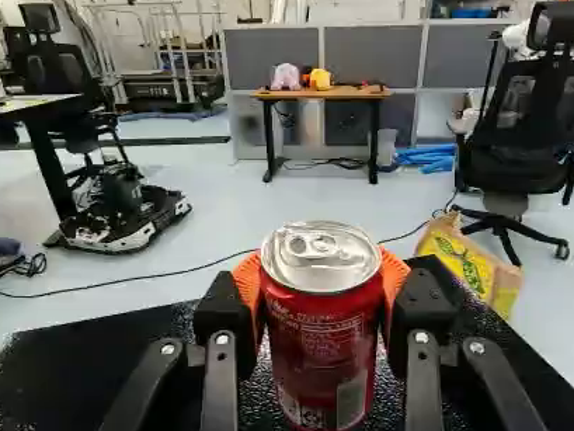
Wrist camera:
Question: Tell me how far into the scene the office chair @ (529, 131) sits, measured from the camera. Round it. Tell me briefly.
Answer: Estimated at 1.4 m.

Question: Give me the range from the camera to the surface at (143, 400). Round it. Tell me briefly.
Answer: Depth: 0.1 m.

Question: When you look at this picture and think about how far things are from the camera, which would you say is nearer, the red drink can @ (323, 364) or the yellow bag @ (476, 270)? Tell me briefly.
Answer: Closer: the red drink can

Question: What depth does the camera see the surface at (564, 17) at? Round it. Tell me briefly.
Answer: Roughly 1.1 m.

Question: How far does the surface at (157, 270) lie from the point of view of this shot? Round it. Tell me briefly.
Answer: Its depth is about 1.8 m.

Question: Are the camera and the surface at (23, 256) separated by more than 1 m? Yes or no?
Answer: Yes.

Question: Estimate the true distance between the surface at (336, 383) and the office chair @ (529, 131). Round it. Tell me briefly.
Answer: Roughly 1.7 m in a straight line.

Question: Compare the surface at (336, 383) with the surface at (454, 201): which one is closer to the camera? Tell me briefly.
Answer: The nearer one is the surface at (336, 383).

